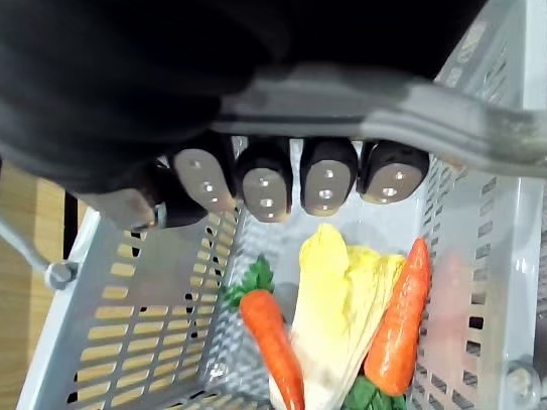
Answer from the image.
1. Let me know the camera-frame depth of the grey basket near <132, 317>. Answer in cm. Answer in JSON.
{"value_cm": 23.5}
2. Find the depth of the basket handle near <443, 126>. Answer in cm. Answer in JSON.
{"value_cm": 6.3}
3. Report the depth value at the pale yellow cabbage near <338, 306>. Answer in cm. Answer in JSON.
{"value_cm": 27.6}
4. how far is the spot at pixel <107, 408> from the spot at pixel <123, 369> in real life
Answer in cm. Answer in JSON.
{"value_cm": 2.8}
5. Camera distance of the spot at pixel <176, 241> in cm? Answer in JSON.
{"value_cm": 27.5}
